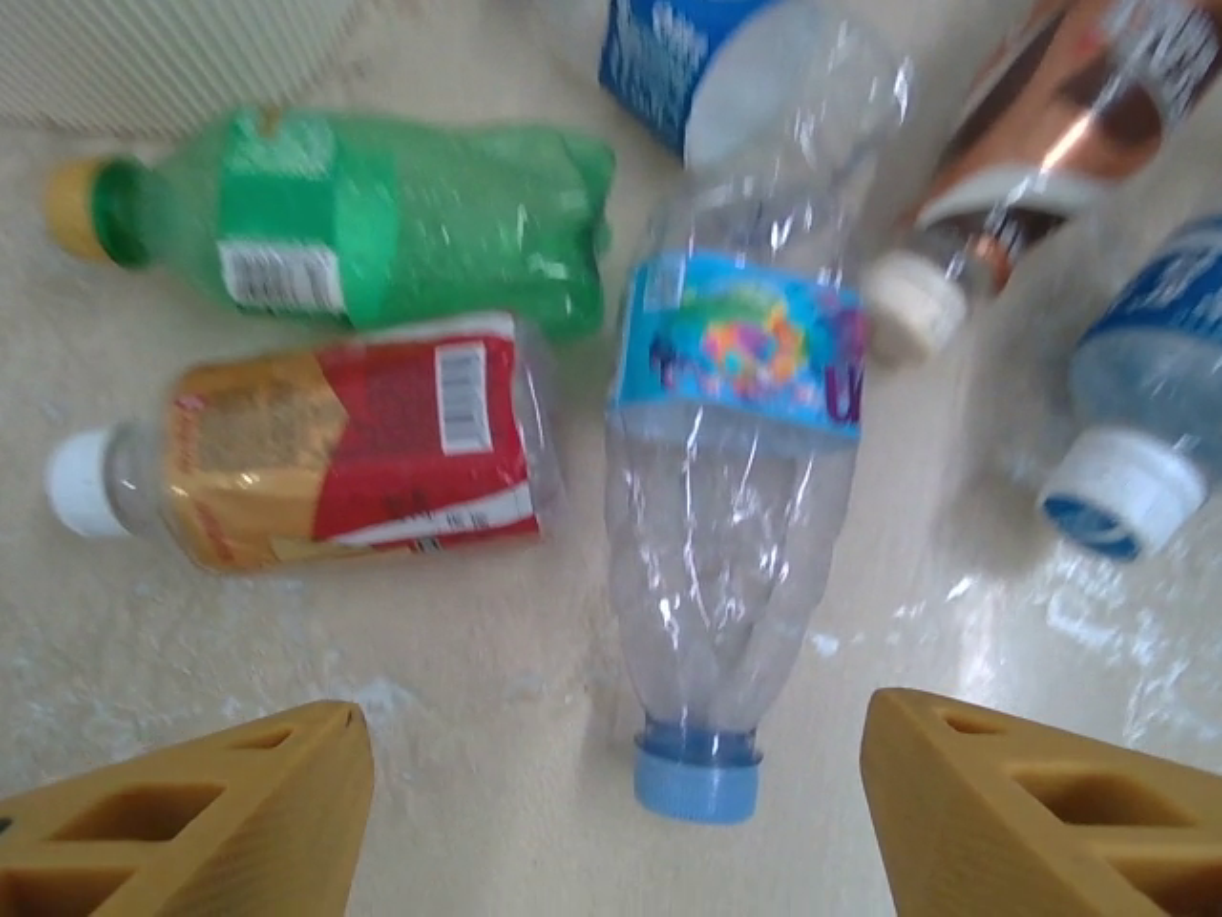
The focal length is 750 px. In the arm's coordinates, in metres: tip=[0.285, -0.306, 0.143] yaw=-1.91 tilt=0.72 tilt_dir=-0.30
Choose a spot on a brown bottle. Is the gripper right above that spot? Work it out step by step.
Brown bottle: pixel (1032, 134)
Spot straight below the gripper: (624, 686)
Error right in the image ~ 0.114 m
Error up in the image ~ 0.147 m
Image right, in the arm's axes = (cos(yaw), sin(yaw)) = (cos(-1.91), sin(-1.91)) = (-0.333, -0.943)
Image up, in the arm's axes = (-sin(yaw), cos(yaw)) = (0.943, -0.333)
Move = error right * image right + error up * image up = 0.114 * (-0.333, -0.943) + 0.147 * (0.943, -0.333) = (0.101, -0.156) m
Goal = tip + move = (0.285, -0.306) + (0.101, -0.156) = (0.386, -0.462) m
Length of the move = sqrt(0.101**2 + (-0.156)**2) = 0.186 m
Lined up (within 0.02 m)? 0.186 >= 0.02, so no
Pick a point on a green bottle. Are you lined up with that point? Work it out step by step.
Green bottle: pixel (382, 220)
Spot straight below the gripper: (624, 686)
Error right in the image ~ -0.060 m
Error up in the image ~ 0.116 m
Image right, in the arm's axes = (cos(yaw), sin(yaw)) = (cos(-1.91), sin(-1.91)) = (-0.333, -0.943)
Image up, in the arm's axes = (-sin(yaw), cos(yaw)) = (0.943, -0.333)
Move = error right * image right + error up * image up = -0.060 * (-0.333, -0.943) + 0.116 * (0.943, -0.333) = (0.129, 0.018) m
Goal = tip + move = (0.285, -0.306) + (0.129, 0.018) = (0.414, -0.288) m
Length of the move = sqrt(0.129**2 + 0.018**2) = 0.130 m
Lined up (within 0.02 m)? 0.130 >= 0.02, so no
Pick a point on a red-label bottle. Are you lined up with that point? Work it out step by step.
Red-label bottle: pixel (344, 449)
Spot straight below the gripper: (624, 686)
Error right in the image ~ -0.064 m
Error up in the image ~ 0.055 m
Image right, in the arm's axes = (cos(yaw), sin(yaw)) = (cos(-1.91), sin(-1.91)) = (-0.333, -0.943)
Image up, in the arm's axes = (-sin(yaw), cos(yaw)) = (0.943, -0.333)
Move = error right * image right + error up * image up = -0.064 * (-0.333, -0.943) + 0.055 * (0.943, -0.333) = (0.073, 0.042) m
Goal = tip + move = (0.285, -0.306) + (0.073, 0.042) = (0.358, -0.264) m
Length of the move = sqrt(0.073**2 + 0.042**2) = 0.084 m
Lined up (within 0.02 m)? 0.084 >= 0.02, so no
